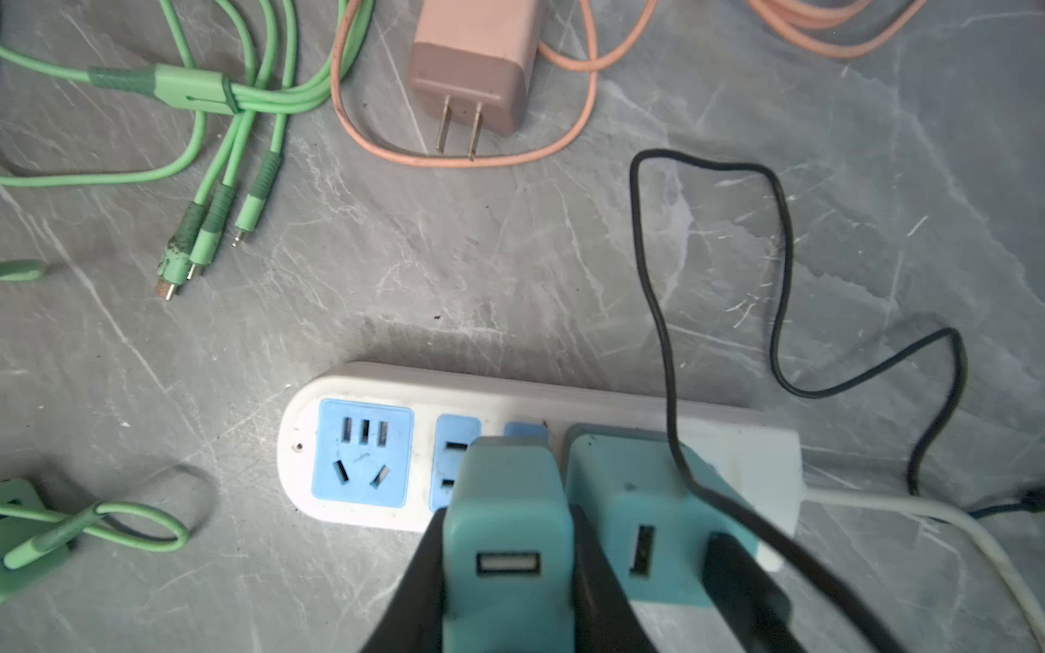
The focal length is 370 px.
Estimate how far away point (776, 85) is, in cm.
15.8
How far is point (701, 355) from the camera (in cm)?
16.1
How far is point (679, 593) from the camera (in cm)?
8.8
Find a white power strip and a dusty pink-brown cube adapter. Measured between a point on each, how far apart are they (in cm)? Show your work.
White power strip: pixel (752, 450), depth ≈ 13.3 cm
Dusty pink-brown cube adapter: pixel (473, 53), depth ≈ 12.6 cm
Difference across the image ≈ 16.4 cm
Depth difference = 13.3 − 12.6 = 0.7 cm
Distance = √(difference across the image² + depth difference²) = √(16.4² + 0.7²) = 16.4 cm
